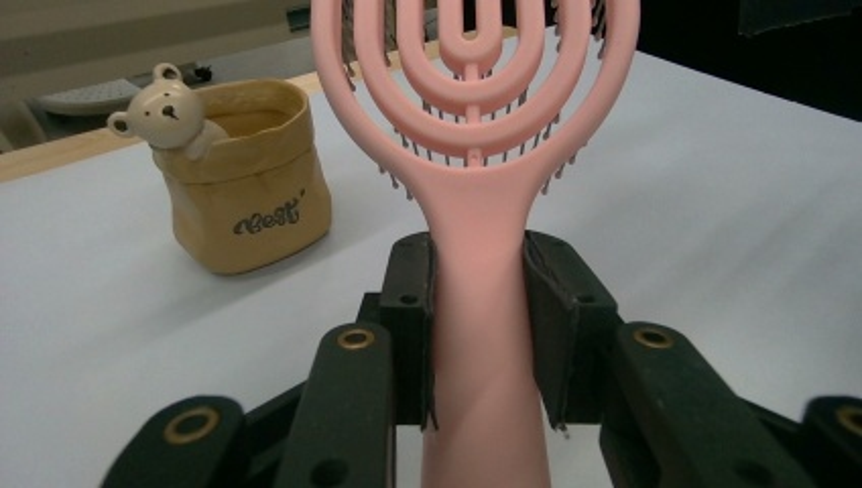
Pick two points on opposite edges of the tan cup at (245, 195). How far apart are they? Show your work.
Physical size ~ 9.9 cm
Edge pixels: (220, 86), (262, 264)
Size in the image = sqrt((262 - 220)**2 + (264 - 86)**2) = 183 px
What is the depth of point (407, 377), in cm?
7.2
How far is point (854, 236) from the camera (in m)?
0.254
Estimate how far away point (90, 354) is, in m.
0.203
